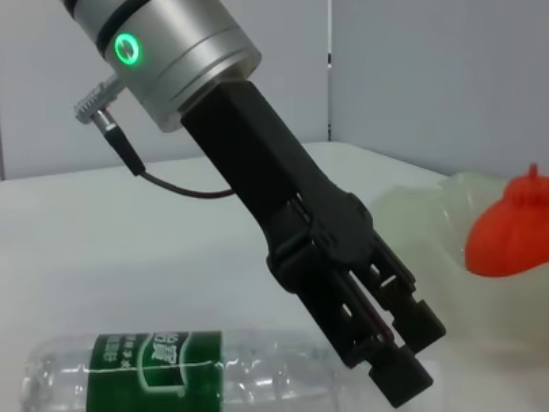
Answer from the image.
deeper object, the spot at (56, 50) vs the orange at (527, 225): the spot at (56, 50)
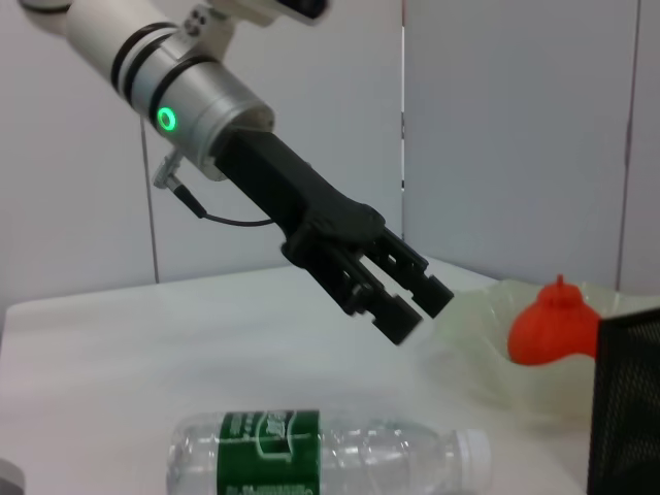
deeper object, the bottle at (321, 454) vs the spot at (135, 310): the spot at (135, 310)
